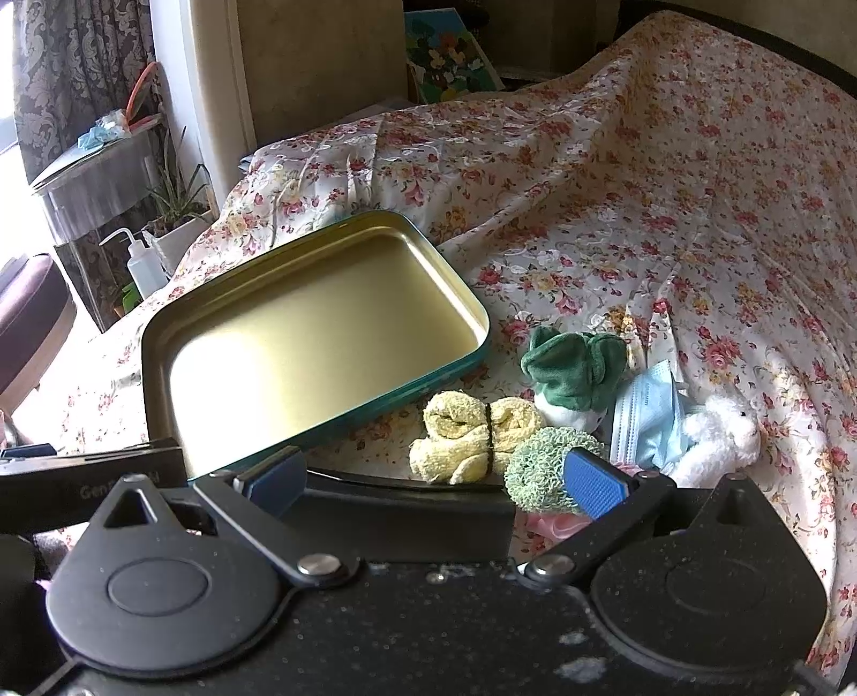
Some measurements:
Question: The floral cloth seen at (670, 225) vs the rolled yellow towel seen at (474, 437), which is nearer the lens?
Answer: The rolled yellow towel

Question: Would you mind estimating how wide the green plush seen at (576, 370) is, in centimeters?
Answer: 5 cm

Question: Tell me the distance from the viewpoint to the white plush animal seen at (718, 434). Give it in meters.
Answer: 0.23 m

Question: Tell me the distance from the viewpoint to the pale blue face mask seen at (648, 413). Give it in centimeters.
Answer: 25 cm

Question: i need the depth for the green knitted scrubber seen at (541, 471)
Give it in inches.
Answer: 8 in

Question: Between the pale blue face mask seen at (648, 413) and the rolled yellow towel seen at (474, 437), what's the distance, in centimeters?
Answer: 12 cm

